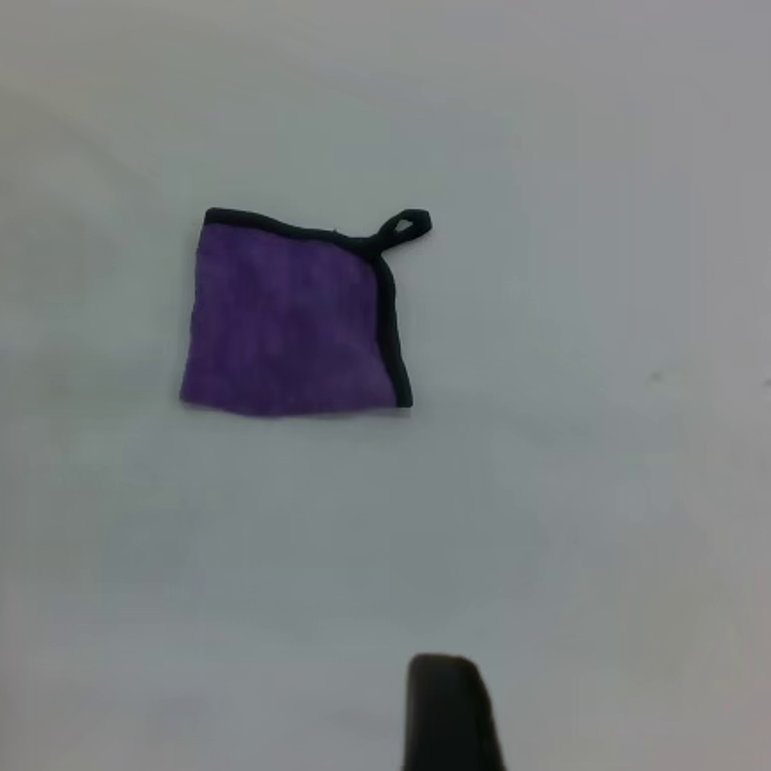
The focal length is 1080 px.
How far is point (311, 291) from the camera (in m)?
0.568
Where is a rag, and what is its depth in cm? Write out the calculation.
Pixel: (291, 319)
Edge pixels: (195, 297), (396, 319)
Size in pixels = sqrt((396 - 195)^2 + (319 - 297)^2) = 202 px
True size: about 10.7 cm
Depth = focal length * true size / size in pixels = 1080 * 10.7 / 202 = 57.2 cm
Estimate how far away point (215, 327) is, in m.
0.561
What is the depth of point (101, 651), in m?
0.483
